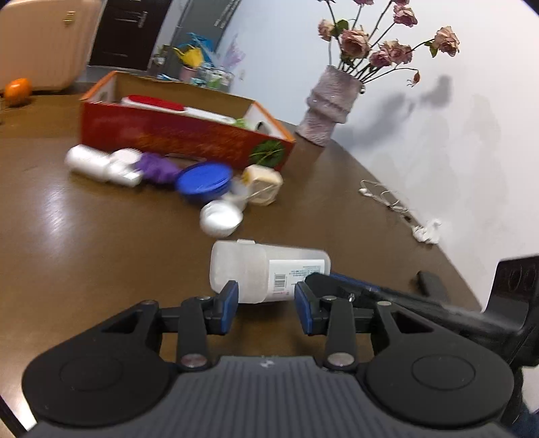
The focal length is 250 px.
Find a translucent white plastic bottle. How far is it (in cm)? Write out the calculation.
Pixel: (265, 269)
Opposite edges: (267, 302), (272, 245)
Size in pixels = sqrt((272 - 267)^2 + (302 - 245)^2) = 57 px
Physical size ≈ 3.9 cm
Depth = focal length * physical size / size in pixels = 250 * 3.9 / 57 = 17.1 cm
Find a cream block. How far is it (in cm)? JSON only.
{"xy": [263, 183], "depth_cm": 32.0}
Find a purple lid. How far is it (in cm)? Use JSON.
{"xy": [156, 166], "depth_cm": 25.8}
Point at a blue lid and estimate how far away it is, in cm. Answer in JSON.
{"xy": [203, 180], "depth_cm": 28.1}
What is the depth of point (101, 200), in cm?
22.3
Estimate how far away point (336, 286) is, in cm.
14.6
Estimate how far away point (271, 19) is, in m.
1.45
